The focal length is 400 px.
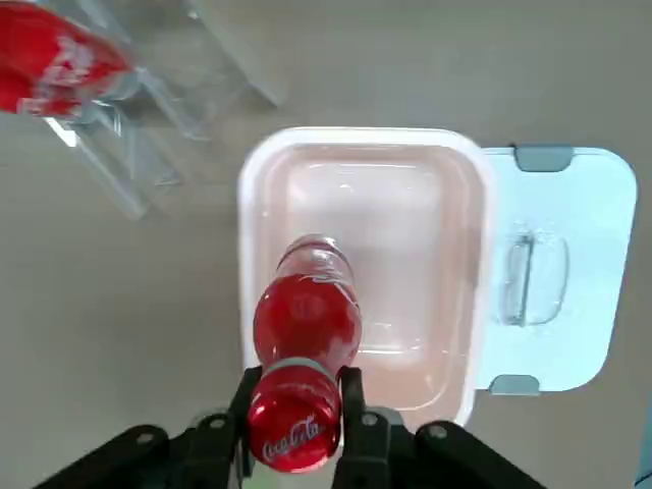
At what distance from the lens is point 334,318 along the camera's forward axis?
0.176 metres

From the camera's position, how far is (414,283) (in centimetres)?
52.0

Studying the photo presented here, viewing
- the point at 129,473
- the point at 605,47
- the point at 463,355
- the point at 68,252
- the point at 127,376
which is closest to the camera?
the point at 129,473

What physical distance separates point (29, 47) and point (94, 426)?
553 mm

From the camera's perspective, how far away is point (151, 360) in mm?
571

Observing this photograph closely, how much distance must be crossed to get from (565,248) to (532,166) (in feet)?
0.375

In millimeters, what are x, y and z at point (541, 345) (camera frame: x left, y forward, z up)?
(-287, 526, -134)

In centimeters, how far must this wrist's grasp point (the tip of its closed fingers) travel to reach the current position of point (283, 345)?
1.7

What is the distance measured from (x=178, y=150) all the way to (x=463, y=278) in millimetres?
377

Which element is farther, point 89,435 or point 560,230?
point 89,435

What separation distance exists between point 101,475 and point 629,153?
584 millimetres

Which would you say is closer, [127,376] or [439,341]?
[439,341]

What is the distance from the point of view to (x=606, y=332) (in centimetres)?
51.8

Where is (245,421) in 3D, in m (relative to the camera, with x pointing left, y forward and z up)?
(0.024, 0.116, -0.052)

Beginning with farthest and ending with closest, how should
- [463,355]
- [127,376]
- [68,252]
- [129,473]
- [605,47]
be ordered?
[127,376], [68,252], [605,47], [463,355], [129,473]

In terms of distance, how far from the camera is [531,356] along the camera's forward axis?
1.740ft

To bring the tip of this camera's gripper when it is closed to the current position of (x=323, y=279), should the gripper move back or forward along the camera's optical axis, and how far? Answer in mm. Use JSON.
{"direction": "forward", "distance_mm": 41}

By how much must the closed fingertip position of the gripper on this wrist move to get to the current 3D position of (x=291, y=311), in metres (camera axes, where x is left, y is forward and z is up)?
(0.007, 0.019, 0.026)

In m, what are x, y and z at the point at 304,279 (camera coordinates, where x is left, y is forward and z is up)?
(0.011, 0.193, -0.016)

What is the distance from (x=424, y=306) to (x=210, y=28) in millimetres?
437

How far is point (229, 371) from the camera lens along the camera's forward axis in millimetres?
568

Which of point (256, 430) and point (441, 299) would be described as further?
point (441, 299)

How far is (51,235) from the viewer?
0.537 metres

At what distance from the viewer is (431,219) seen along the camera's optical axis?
499mm

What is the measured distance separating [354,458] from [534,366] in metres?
0.538

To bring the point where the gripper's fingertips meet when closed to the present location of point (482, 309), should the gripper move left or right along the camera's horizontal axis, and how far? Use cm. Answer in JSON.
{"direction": "right", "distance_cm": 15.8}

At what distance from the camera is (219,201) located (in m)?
0.513
